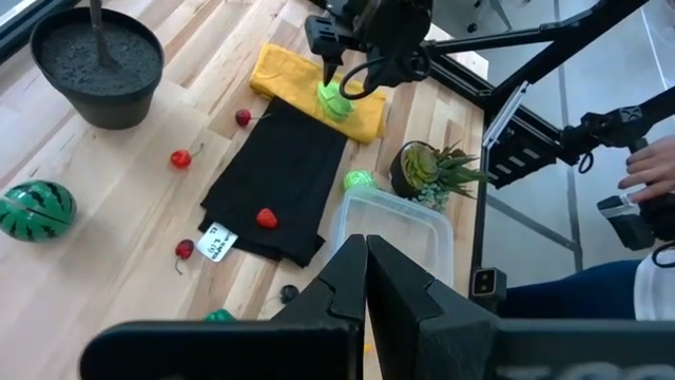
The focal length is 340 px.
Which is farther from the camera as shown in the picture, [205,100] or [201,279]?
[205,100]

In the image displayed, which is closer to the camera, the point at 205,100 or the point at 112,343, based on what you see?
the point at 112,343

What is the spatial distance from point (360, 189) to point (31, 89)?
1.388 ft

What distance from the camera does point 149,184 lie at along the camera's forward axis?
42.9cm

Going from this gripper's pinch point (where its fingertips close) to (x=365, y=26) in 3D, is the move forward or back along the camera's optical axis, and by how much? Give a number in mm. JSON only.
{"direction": "forward", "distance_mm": 284}

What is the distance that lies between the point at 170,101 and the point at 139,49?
0.297ft

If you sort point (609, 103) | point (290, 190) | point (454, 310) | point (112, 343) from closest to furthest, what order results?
point (112, 343) → point (454, 310) → point (290, 190) → point (609, 103)

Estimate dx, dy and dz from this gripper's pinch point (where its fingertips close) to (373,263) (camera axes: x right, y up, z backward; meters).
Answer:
(-0.001, 0.001, 0.023)

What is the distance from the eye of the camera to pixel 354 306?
2.45 inches

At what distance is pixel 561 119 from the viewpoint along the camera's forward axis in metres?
2.432

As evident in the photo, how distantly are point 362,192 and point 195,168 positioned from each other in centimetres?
22.8

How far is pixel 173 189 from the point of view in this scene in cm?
43.8

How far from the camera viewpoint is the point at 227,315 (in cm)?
39.1

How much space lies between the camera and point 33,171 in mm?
381

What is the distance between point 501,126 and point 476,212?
0.731 ft

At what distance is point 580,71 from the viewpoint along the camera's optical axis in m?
2.884

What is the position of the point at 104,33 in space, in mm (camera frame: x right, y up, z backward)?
(-271, 184, -389)

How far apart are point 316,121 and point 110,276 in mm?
354

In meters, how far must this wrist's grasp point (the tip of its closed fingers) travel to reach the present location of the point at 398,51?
0.360

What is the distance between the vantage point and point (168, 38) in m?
0.521

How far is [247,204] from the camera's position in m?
0.464

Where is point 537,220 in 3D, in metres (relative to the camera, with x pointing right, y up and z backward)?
(1.206, -0.165, -2.071)

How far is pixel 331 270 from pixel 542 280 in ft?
7.172

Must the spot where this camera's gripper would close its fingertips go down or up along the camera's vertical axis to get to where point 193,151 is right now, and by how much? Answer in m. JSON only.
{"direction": "up", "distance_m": 0.076}

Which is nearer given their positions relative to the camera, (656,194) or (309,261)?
(309,261)

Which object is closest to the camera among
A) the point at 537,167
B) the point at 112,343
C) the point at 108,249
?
the point at 112,343

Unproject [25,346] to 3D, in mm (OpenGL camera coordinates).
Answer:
(-301, -147, -325)
